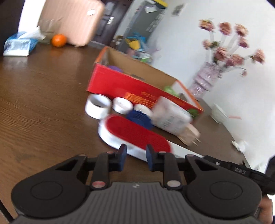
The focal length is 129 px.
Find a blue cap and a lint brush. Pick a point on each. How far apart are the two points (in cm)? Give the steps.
Blue cap: at (139, 119), depth: about 25.3 cm
Lint brush: at (134, 136), depth: about 19.6 cm
Gap in the image plane: about 2.6 cm
Depth gap = 25.3 - 19.6 = 5.7 cm
Total distance = sqrt(gap in the image plane^2 + depth gap^2) = sqrt(2.6^2 + 5.7^2) = 6.3 cm
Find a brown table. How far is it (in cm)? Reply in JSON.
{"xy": [43, 107], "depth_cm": 17.8}
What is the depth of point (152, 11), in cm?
224.5
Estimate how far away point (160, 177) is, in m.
0.191
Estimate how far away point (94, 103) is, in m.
0.236
